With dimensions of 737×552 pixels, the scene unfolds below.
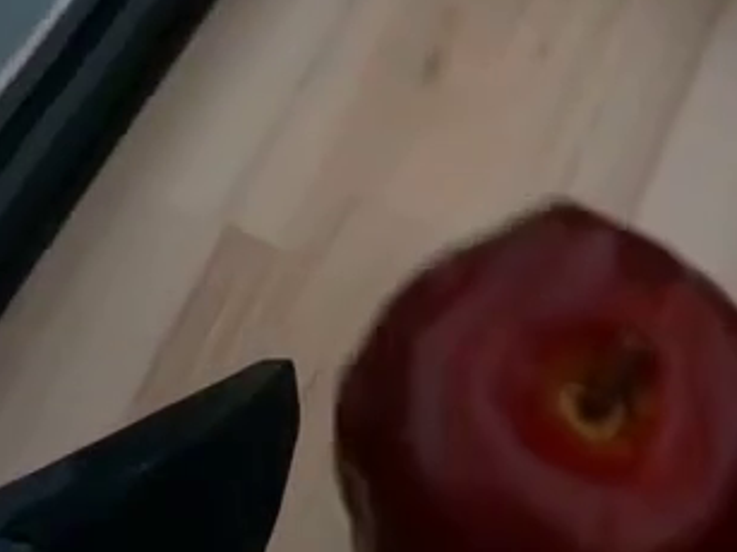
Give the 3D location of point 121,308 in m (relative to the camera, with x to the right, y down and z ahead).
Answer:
(-0.057, 0.008, 0.196)

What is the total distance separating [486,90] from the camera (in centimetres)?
20.0

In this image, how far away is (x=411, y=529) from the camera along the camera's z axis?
3.69 inches

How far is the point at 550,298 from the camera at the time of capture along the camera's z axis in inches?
3.73

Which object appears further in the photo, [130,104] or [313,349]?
[130,104]

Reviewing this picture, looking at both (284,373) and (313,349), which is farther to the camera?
(313,349)

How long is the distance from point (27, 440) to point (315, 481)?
6.6 cm

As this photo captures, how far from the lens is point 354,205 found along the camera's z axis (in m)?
0.195

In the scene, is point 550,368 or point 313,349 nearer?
point 550,368

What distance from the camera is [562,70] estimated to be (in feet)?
0.650

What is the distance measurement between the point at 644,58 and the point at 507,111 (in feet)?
0.130

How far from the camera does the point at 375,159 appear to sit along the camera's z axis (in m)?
0.198

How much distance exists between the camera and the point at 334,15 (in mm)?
214

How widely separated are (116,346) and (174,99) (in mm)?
66

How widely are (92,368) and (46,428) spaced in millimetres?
16

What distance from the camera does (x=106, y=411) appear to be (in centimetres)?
18.9

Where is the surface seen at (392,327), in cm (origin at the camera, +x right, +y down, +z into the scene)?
(0.4, 0.7, 10.6)
